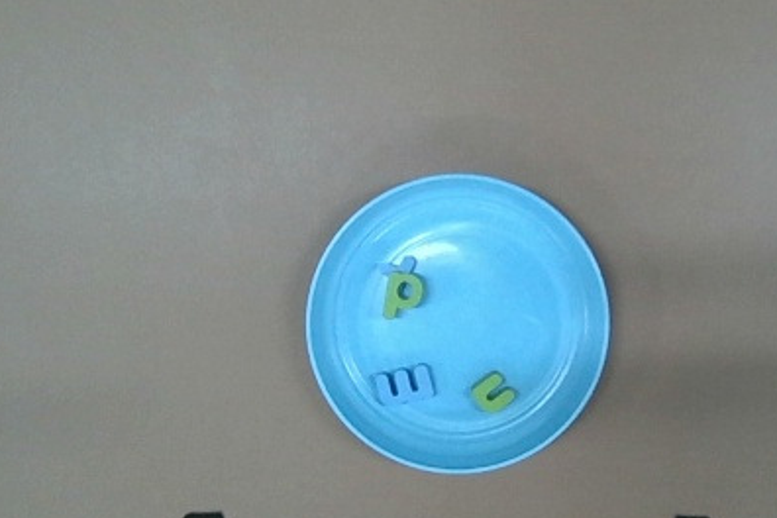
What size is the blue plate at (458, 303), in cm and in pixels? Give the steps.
Physical span ≈ 20.0 cm
Edge pixels: (307, 323), (609, 323)
Span in the image = 609 − 307 = 302 px
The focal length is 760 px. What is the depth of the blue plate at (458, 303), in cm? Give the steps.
Depth = focal length × physical span ÷ span in the image = 760 × 20.0 ÷ 302 = 50.3 cm
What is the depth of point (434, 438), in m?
0.523
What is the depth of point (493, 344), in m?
0.526
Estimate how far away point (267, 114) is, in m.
0.511
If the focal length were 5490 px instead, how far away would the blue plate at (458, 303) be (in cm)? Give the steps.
Depth = focal length × physical span ÷ span in the image = 5490 × 20.0 ÷ 302 = 363.6 cm
